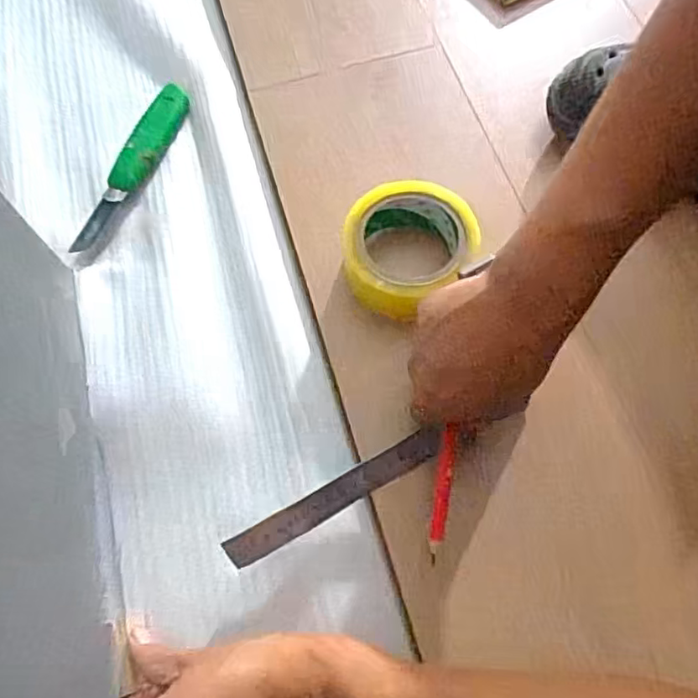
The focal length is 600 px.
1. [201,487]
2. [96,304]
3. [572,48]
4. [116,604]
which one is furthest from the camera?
[572,48]

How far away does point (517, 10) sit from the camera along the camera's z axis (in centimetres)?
60.8

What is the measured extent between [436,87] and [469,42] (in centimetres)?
6.0

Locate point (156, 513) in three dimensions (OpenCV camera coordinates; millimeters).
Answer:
(-141, 121, 437)

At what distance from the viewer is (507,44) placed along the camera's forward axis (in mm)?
607

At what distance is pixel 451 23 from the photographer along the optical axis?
1.951ft

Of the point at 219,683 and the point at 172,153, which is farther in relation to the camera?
the point at 172,153

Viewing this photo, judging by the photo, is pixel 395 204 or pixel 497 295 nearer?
pixel 497 295

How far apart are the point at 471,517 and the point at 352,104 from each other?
0.409 metres

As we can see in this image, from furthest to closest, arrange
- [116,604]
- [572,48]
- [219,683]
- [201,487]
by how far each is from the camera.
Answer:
1. [572,48]
2. [201,487]
3. [116,604]
4. [219,683]

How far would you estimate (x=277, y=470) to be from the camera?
0.455 meters

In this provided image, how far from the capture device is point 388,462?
0.427 meters

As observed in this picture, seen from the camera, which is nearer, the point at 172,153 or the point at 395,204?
the point at 395,204

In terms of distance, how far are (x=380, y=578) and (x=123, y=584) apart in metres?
0.176

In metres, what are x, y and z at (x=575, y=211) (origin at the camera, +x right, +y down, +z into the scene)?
(0.118, -0.071, 0.311)

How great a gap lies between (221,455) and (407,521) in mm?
151

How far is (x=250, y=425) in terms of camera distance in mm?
474

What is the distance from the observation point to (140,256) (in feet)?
1.711

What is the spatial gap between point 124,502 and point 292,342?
17.5cm

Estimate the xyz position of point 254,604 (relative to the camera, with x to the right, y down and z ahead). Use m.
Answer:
(-0.065, 0.176, 0.411)

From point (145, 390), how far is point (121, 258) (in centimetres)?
12.3

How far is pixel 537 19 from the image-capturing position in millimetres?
610

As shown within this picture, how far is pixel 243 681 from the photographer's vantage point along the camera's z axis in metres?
0.328
